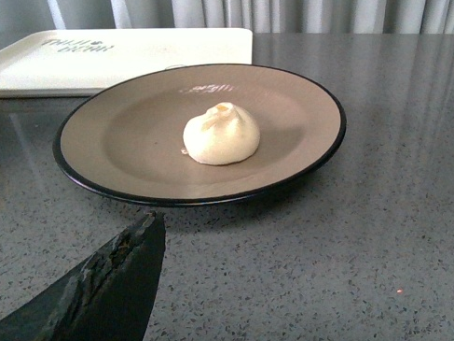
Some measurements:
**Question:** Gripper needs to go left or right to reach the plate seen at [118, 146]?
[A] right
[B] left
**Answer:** [B]

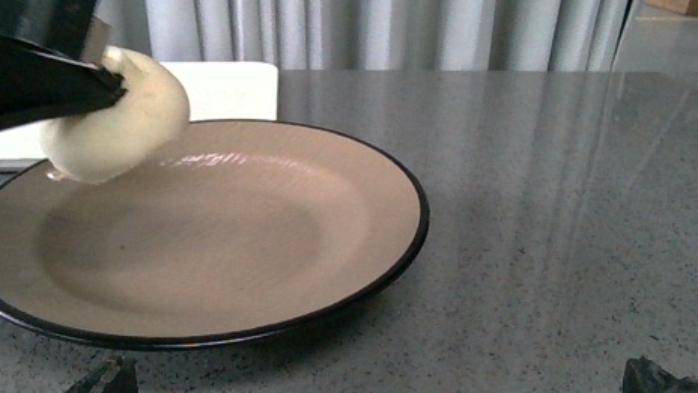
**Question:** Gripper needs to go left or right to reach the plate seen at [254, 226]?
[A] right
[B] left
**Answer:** [B]

